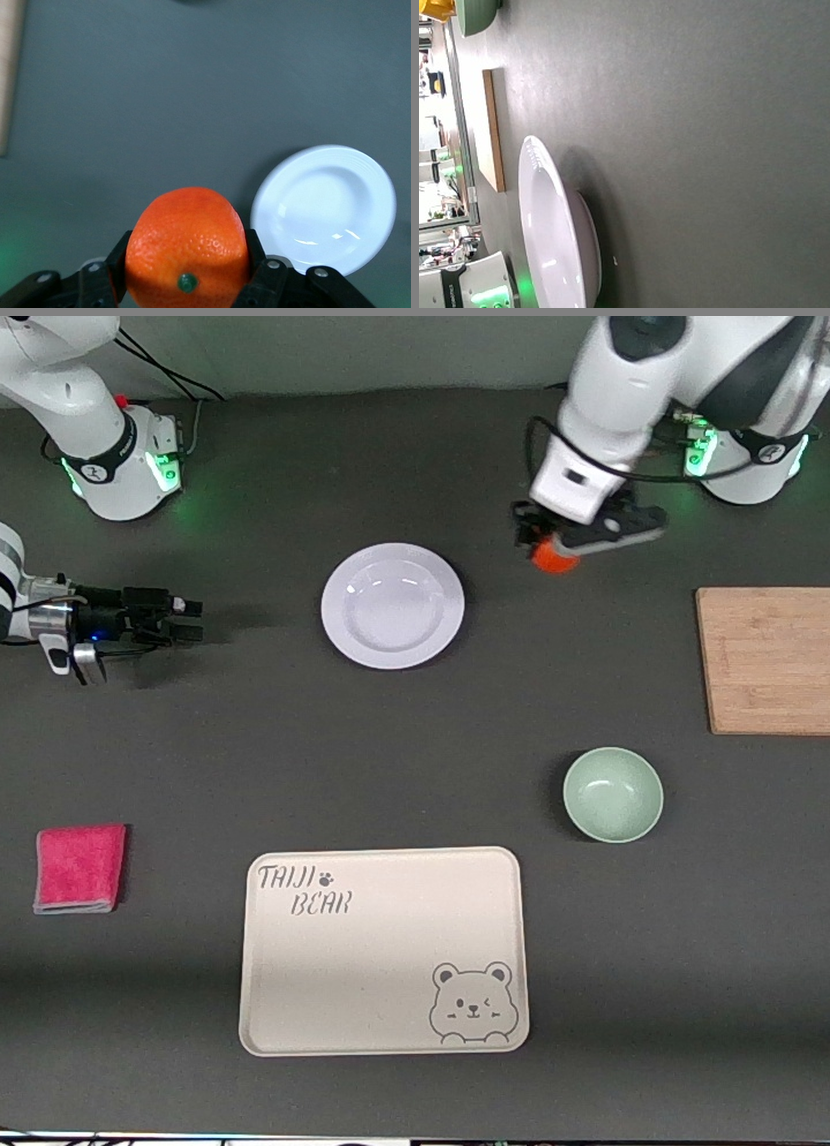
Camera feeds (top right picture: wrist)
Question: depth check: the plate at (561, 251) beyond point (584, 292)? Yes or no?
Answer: yes

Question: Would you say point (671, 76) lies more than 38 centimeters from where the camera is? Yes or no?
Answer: no

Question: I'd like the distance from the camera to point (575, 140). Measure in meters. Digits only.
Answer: 0.401

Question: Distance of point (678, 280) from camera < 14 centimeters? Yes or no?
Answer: no

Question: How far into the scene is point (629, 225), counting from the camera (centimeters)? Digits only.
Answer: 31.4

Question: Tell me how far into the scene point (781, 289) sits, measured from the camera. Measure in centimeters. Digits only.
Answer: 18.1

